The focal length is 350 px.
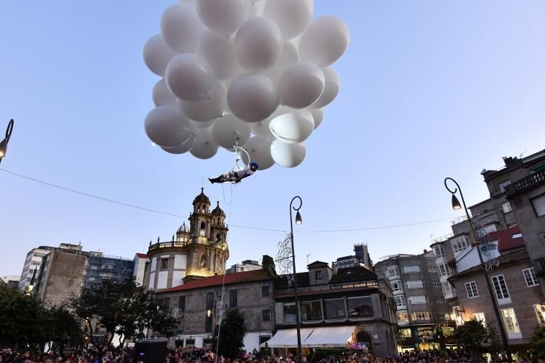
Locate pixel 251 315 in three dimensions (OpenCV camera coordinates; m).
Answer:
(-2.16, 12.88, 34.16)

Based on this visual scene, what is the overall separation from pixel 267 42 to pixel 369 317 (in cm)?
2983

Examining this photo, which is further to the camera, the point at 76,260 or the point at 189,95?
the point at 76,260

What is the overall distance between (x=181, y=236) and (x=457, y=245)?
4231 cm

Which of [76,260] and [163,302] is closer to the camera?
[163,302]

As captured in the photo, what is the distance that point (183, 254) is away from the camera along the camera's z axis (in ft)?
173

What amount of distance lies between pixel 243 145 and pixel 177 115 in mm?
1326

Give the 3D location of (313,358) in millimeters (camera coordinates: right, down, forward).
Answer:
(2435, 11047, 22612)

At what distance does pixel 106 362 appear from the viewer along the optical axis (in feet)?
36.5

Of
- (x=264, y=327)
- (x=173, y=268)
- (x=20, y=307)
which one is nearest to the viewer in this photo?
(x=20, y=307)

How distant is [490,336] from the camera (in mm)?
24042

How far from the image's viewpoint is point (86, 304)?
2912cm

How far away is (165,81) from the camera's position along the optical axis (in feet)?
18.5

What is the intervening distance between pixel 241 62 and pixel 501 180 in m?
47.6

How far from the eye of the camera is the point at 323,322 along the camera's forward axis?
31.3 meters

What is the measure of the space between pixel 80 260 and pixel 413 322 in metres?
57.0

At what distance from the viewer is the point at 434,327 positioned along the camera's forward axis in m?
52.5

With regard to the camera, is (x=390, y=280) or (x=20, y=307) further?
(x=390, y=280)

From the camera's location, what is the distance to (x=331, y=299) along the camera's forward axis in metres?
32.0

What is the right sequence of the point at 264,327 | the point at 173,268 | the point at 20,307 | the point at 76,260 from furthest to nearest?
1. the point at 76,260
2. the point at 173,268
3. the point at 264,327
4. the point at 20,307

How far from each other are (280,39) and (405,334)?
59.3 metres

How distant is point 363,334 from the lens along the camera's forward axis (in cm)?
3009

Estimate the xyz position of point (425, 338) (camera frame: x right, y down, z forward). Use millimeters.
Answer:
(21407, 22255, 52661)
